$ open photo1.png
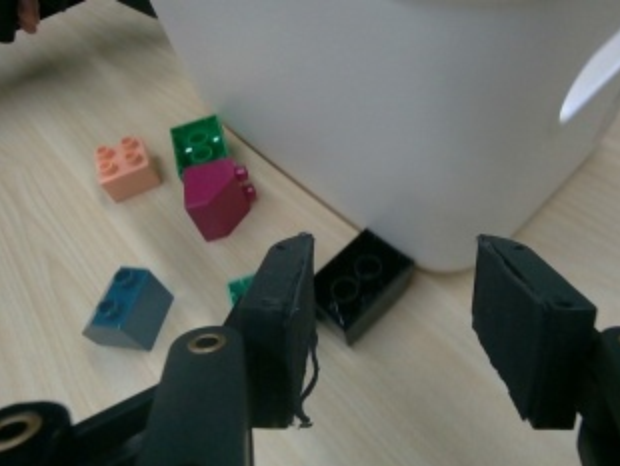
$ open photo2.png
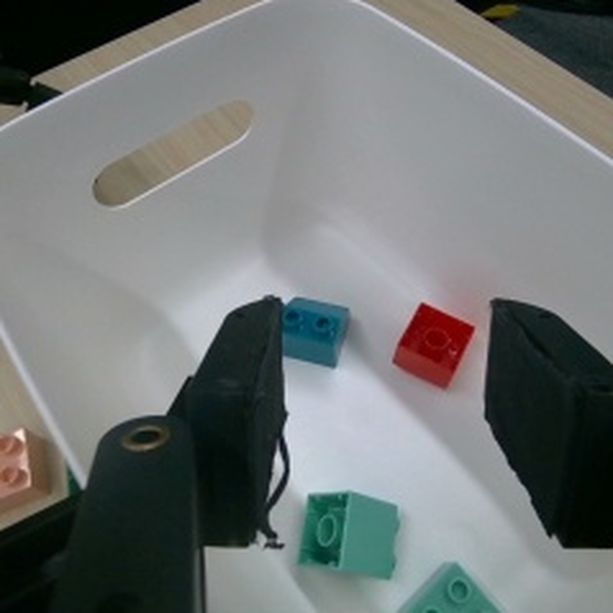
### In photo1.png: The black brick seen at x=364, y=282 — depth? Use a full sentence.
As far as I can tell, the black brick seen at x=364, y=282 is 0.206 m from the camera.

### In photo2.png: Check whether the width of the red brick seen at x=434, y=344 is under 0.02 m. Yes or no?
no

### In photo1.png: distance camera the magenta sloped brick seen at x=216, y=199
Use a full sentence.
From the lens, the magenta sloped brick seen at x=216, y=199 is about 0.235 m away.

